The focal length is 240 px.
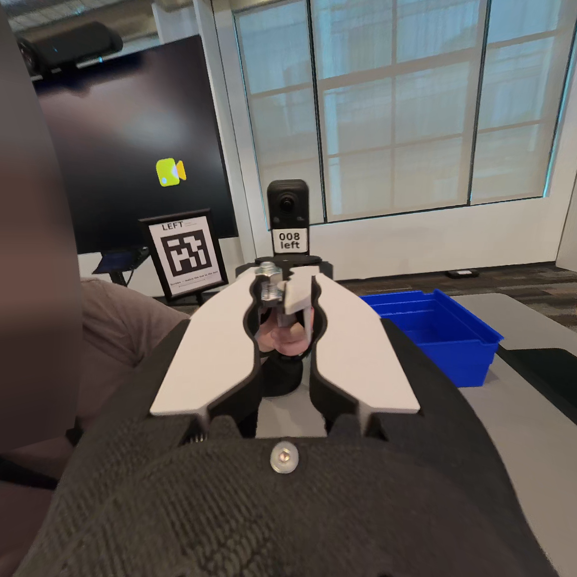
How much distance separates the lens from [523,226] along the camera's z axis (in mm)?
2603

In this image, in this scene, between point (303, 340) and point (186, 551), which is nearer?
point (186, 551)

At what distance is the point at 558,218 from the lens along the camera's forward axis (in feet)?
8.338

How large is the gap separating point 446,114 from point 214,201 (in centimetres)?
254.2

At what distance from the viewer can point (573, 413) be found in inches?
13.59

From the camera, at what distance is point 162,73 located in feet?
3.997

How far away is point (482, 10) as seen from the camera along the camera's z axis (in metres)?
2.123

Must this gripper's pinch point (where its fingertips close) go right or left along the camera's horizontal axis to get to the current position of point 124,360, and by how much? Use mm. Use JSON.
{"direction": "left", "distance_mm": 253}

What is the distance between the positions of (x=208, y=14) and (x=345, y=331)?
3250 mm

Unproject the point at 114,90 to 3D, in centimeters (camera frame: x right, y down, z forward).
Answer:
(-90.9, -103.7, 126.6)

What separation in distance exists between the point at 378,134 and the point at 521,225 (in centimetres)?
182.9

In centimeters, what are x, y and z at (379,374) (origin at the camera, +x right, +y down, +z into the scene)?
(2.7, 2.6, 7.2)

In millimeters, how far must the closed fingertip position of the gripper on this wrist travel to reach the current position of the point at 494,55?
3515

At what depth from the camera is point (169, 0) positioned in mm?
2064

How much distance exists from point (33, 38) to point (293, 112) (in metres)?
2.334

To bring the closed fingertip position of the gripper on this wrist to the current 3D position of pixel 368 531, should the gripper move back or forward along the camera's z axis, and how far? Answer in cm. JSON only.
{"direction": "back", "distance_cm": 10.5}

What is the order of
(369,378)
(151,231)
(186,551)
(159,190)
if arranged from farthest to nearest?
1. (159,190)
2. (151,231)
3. (369,378)
4. (186,551)

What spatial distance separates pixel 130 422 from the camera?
0.198 feet

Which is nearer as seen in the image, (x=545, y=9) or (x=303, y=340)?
(x=303, y=340)

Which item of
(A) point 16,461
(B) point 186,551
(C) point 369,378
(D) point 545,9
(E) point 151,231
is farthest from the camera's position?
(D) point 545,9

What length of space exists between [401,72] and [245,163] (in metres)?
1.749

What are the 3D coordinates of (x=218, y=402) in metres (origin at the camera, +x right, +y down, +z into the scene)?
(-0.019, 0.031, 0.065)

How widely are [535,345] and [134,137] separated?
185.7cm

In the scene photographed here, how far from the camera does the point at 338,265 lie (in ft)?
9.761

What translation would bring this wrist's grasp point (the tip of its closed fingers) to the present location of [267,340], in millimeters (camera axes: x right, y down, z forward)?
(-22, 66, 131)

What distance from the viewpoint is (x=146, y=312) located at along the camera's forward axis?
0.405 m
